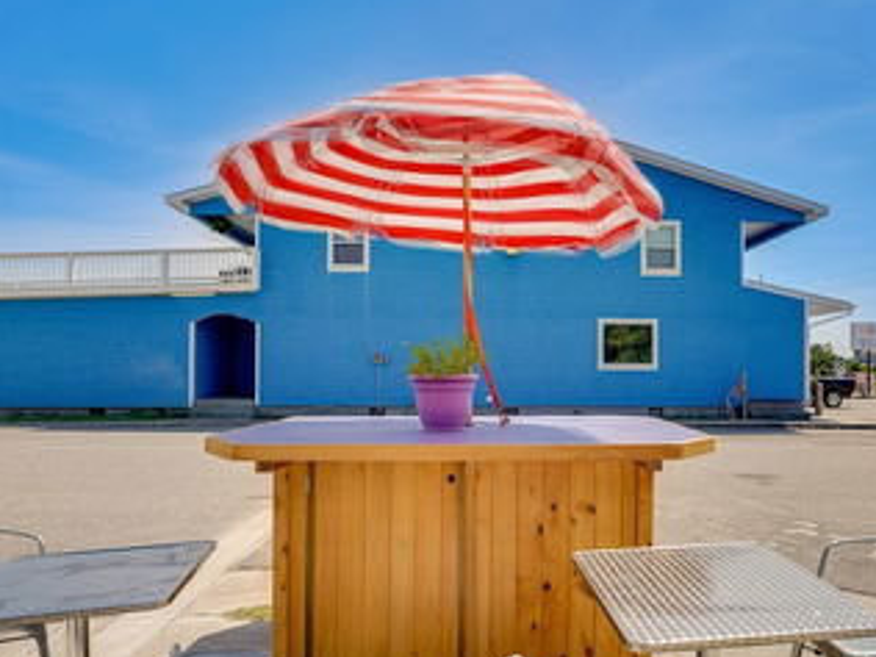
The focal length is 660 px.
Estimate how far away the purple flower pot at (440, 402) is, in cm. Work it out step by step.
Opposite edges: (411, 380), (477, 380)
True size ≈ 31.2 cm
Size in the image = 477 - 411 = 66 px
Depth = focal length × true size / size in the image = 660 × 31.2 / 66 = 312.0 cm
